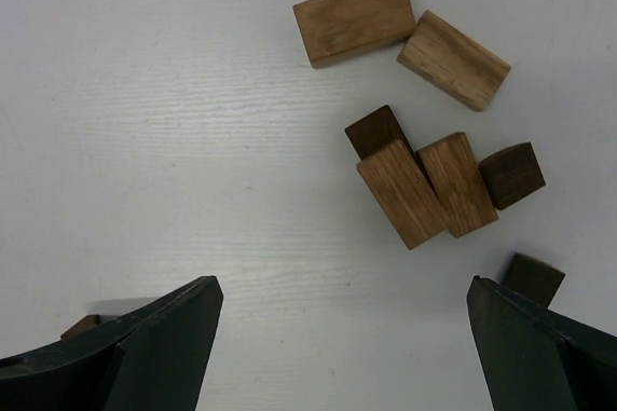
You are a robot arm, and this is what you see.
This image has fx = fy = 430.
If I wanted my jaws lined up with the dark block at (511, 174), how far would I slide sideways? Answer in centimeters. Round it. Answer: Right 10 centimeters
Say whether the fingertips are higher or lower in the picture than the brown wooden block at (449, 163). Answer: Lower
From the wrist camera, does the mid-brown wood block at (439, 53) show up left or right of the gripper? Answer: Right
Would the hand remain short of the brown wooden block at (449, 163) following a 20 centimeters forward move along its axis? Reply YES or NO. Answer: NO
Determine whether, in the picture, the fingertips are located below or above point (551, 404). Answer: Above
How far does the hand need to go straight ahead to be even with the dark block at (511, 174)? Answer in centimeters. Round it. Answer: 11 centimeters
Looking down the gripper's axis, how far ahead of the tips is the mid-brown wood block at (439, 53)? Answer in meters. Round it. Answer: 0.15 meters
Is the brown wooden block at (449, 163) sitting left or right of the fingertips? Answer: Right
